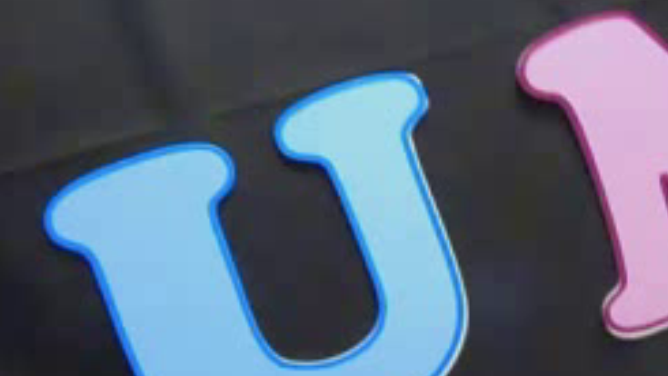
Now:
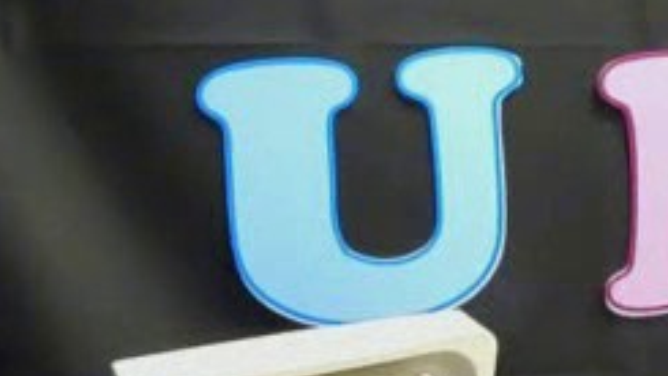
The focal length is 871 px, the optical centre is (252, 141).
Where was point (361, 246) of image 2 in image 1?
[297, 352]
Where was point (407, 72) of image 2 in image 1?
[288, 130]
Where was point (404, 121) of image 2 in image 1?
[302, 189]
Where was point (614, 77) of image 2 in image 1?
[536, 65]
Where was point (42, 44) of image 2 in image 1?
out of view
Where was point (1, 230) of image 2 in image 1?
out of view
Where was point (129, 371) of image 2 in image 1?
out of view
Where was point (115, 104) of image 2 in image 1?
out of view
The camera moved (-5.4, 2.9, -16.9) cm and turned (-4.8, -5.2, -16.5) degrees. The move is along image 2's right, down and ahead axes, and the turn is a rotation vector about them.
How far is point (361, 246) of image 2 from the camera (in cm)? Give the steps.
In image 1: (297, 352)
Lens distortion: too large to triangulate
Depth ≈ 86.5 cm
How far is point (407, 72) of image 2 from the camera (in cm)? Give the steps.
In image 1: (288, 130)
Lens distortion: too large to triangulate
Depth ≈ 87.3 cm
